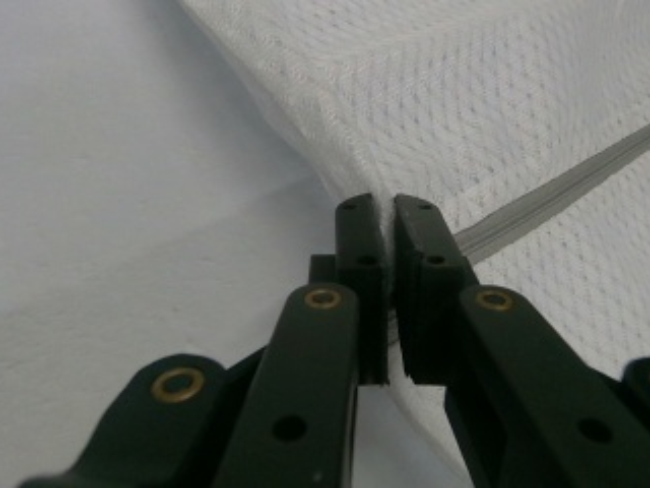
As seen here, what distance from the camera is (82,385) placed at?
4.00 inches

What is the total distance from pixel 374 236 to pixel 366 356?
2.5 centimetres

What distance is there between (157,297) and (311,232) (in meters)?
0.042

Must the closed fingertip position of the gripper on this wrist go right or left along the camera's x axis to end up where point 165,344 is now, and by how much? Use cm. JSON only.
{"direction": "left", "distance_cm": 5.6}

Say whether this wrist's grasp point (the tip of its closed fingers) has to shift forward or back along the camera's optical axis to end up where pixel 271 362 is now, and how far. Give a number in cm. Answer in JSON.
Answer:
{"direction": "back", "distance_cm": 4.8}

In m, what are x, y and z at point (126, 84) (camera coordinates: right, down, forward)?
(-0.056, -0.045, 0.128)

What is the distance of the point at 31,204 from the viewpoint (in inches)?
4.37

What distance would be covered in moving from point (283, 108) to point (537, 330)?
0.090 metres

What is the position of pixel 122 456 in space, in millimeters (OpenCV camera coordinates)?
(-23, 24, 51)

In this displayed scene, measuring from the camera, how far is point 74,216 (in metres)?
0.113

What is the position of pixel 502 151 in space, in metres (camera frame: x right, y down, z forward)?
(0.072, -0.038, 0.174)

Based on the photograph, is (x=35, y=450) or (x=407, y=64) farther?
(x=407, y=64)

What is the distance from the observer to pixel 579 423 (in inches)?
1.99

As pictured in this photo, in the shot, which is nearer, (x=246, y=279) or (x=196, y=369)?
(x=196, y=369)

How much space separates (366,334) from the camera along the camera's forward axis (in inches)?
3.44

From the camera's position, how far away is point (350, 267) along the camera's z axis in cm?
8.4

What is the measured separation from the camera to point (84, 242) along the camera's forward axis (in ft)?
0.365

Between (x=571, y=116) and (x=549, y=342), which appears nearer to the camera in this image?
(x=549, y=342)

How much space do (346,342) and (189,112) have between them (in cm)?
9.4

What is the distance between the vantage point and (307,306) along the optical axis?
7.6cm

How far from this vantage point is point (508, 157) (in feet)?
0.573

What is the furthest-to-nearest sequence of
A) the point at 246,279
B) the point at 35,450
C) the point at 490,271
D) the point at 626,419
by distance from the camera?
the point at 490,271 → the point at 246,279 → the point at 35,450 → the point at 626,419

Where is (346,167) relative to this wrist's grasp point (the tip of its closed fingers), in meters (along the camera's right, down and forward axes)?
(-0.011, -0.024, 0.017)

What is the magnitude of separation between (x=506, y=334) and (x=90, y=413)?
0.090m

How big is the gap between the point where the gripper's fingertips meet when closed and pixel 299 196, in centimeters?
3.3

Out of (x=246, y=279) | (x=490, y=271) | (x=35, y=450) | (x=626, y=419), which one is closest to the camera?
(x=626, y=419)
